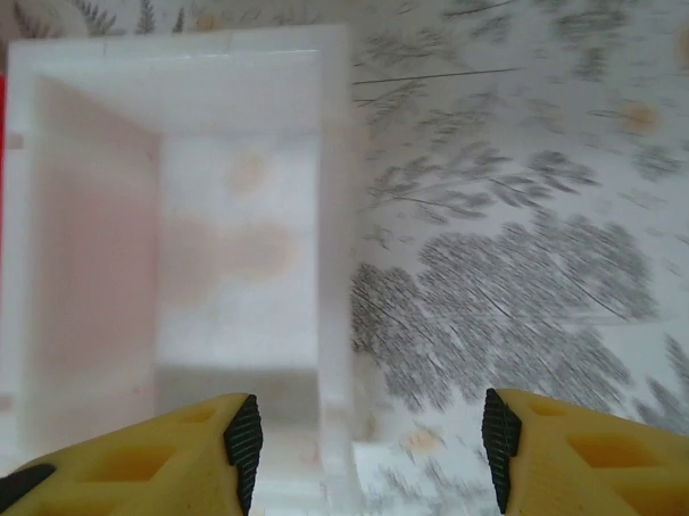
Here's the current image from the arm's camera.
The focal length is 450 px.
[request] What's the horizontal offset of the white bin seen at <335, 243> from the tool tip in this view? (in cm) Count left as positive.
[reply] 1.1
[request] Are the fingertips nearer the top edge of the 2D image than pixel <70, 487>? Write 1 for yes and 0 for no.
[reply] 1
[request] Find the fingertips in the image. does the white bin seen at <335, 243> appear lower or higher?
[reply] higher
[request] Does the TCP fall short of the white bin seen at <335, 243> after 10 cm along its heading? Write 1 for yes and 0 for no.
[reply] 0
